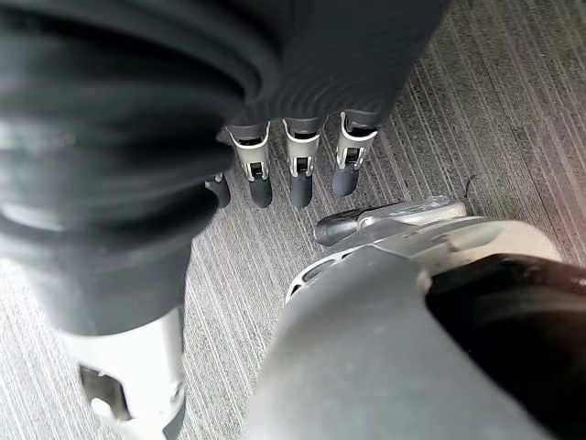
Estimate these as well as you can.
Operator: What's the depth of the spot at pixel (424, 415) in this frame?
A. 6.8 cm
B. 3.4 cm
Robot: A.
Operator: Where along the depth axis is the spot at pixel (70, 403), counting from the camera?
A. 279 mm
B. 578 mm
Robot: B.
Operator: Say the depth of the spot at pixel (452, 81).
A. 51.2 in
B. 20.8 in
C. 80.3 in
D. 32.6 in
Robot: B.
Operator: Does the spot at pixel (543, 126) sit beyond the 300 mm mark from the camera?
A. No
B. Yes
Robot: B.
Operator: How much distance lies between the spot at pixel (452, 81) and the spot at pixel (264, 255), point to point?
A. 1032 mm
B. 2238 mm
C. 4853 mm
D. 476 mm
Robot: D.
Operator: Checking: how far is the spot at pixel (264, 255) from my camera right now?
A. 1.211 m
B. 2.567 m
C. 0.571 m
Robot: C.
